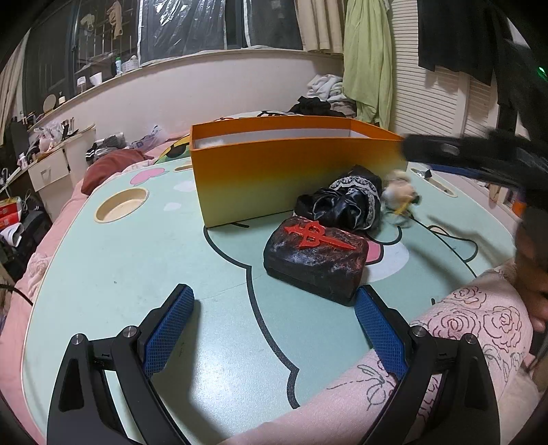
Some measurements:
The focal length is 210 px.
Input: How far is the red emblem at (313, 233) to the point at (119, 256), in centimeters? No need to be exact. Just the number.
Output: 16
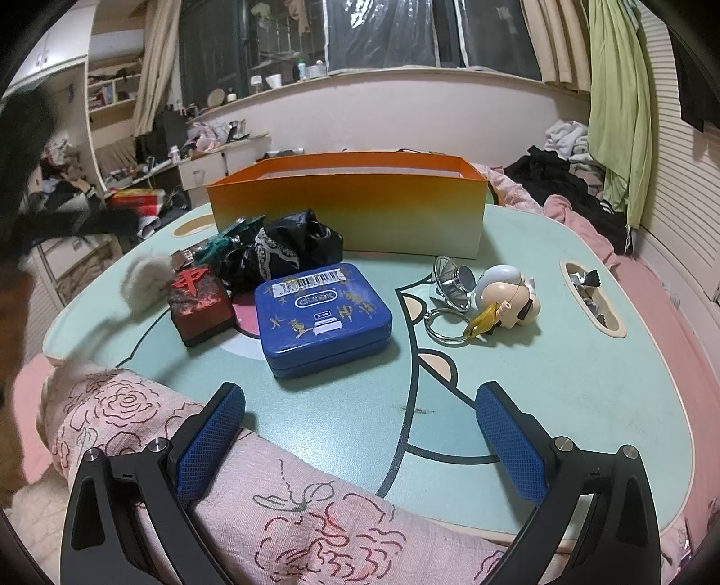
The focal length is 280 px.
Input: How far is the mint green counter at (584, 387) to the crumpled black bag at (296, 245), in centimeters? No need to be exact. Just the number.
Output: 19
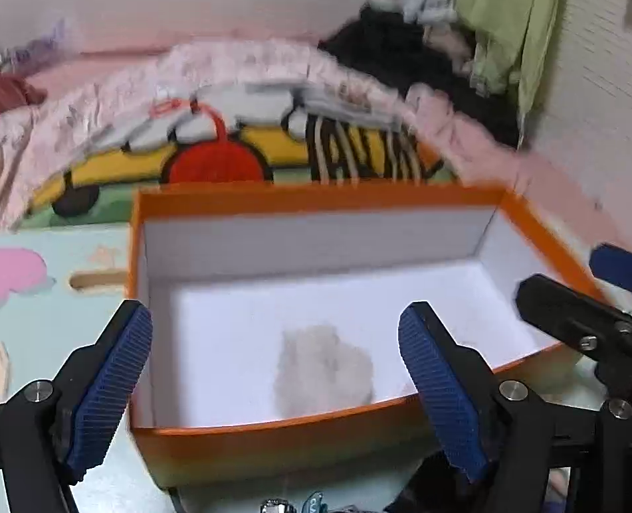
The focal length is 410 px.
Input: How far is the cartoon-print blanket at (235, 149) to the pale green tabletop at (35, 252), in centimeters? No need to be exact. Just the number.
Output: 16
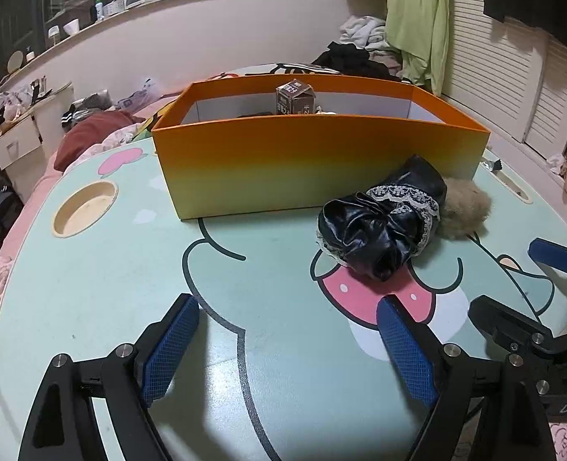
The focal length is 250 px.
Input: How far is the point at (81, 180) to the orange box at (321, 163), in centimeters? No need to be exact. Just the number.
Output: 27
